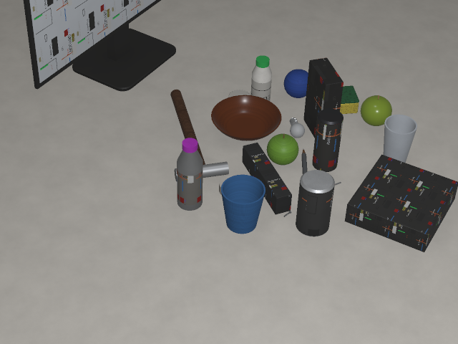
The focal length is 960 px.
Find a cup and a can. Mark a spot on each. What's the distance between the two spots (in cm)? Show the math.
Cup: at (242, 193), depth: about 188.6 cm
Can: at (315, 203), depth: about 180.5 cm
Offset across the image: about 13.7 cm
Depth offset = 188.6 - 180.5 = 8.1 cm
Total distance = sqrt(offset across the image^2 + depth offset^2) = sqrt(13.7^2 + 8.1^2) = 15.9 cm
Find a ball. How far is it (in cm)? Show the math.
Location: (296, 83)
Opposite edges: (294, 97), (297, 69)
Size in pixels = sqrt((297 - 294)^2 + (97 - 69)^2) = 28 px
Physical size: about 6.3 cm
Depth = focal length * physical size / size in pixels = 960 * 6.3 / 28 = 216.0 cm
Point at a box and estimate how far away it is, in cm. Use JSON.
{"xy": [321, 91], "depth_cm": 200.6}
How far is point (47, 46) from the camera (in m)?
2.019
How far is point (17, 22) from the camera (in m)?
2.419
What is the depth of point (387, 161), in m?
1.972
